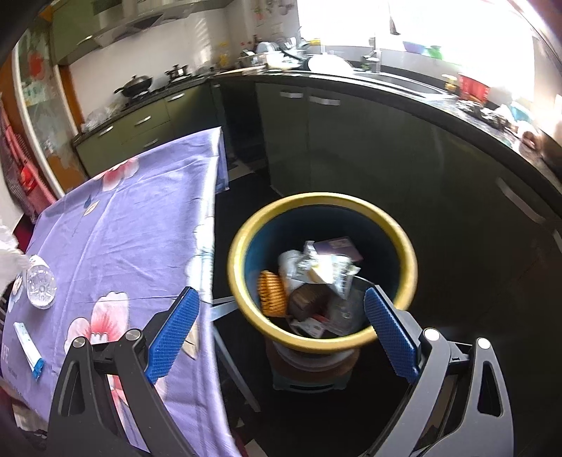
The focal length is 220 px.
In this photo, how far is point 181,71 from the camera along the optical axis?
141.1 cm

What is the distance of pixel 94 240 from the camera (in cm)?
25.6

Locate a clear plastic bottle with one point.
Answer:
(40, 285)

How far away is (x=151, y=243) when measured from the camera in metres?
0.236

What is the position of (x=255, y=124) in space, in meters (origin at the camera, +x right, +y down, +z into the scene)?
(-0.135, -0.607, 1.120)

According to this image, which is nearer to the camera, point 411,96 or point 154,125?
point 411,96

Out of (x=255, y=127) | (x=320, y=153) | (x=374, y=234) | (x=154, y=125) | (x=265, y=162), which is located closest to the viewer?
(x=374, y=234)

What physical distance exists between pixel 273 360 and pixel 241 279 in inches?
12.80

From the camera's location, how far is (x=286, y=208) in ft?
1.072

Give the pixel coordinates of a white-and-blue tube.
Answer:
(28, 346)

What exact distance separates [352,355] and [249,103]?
1.210 metres

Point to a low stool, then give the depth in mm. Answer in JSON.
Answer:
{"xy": [313, 376], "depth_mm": 423}

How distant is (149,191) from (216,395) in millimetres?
331

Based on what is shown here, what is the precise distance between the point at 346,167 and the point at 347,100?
22.9 cm

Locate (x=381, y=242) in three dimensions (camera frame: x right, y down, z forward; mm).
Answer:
(149, 15, 289)

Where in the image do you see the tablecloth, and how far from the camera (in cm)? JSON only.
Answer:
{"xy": [141, 211], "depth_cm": 28.7}

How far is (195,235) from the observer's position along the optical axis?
231 millimetres

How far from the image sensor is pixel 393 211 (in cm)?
57.7

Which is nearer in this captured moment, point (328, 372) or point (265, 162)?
point (328, 372)

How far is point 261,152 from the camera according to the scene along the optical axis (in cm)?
124.4

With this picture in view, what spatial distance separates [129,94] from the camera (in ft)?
4.157
